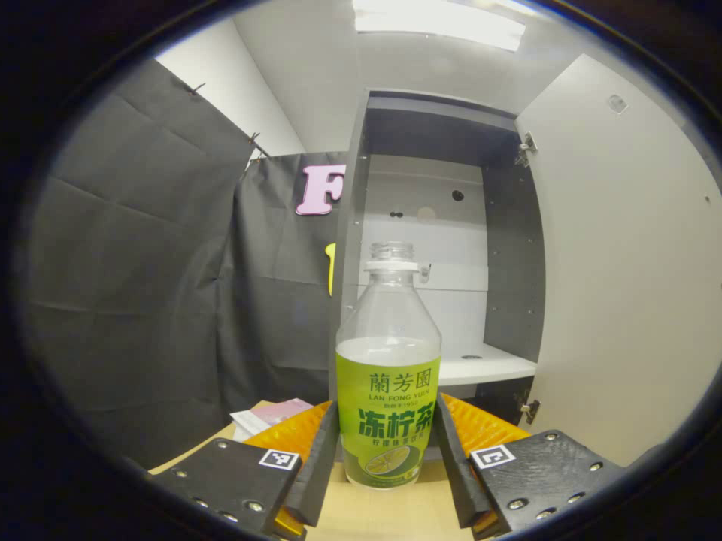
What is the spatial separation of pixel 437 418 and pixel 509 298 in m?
0.484

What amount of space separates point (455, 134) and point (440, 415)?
0.656 m

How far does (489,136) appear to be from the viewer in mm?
456

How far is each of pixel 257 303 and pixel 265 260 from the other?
0.218 metres

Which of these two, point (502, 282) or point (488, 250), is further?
point (488, 250)

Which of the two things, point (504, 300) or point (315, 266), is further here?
point (315, 266)

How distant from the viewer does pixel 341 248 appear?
34.7cm

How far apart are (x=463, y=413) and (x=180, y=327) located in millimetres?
986

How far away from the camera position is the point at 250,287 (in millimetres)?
960

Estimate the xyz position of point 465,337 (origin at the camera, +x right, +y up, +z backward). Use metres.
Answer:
(0.294, -0.218, -0.608)

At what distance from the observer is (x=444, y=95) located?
404 millimetres

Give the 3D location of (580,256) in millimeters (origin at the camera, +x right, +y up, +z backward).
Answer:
(328, 25, -246)

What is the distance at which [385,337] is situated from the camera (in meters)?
0.108

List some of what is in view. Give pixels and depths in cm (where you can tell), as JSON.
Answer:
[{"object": "open cabinet", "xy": [441, 247], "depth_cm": 64.5}, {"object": "clear bottle", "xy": [389, 376]}, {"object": "cabinet door", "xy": [621, 270]}]

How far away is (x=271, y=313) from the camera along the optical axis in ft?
3.090

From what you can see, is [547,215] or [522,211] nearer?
[547,215]

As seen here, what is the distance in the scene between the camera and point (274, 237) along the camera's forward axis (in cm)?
106.0

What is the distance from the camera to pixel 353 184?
1.227 feet
